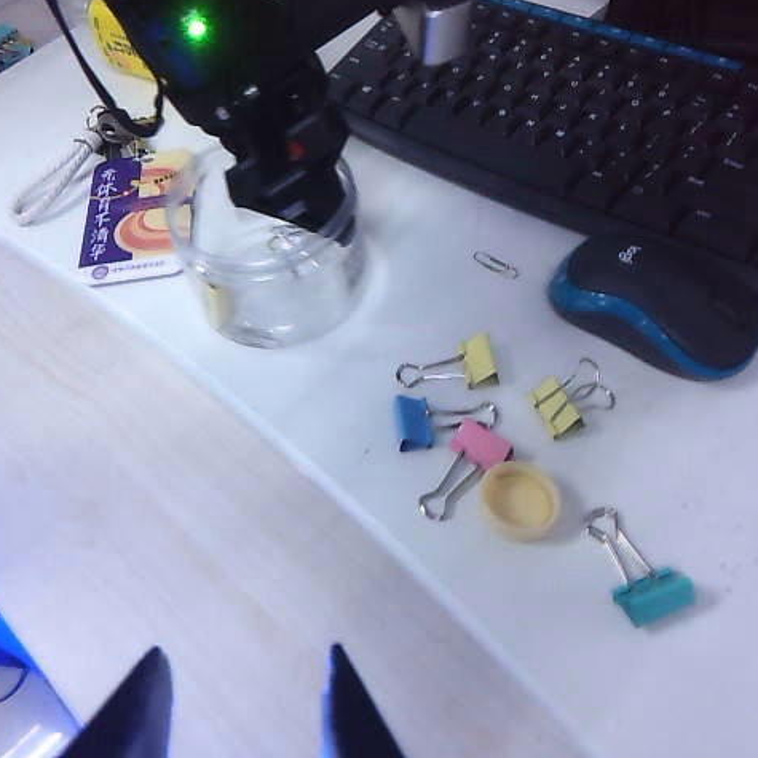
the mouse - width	5 cm
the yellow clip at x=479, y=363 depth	36 cm
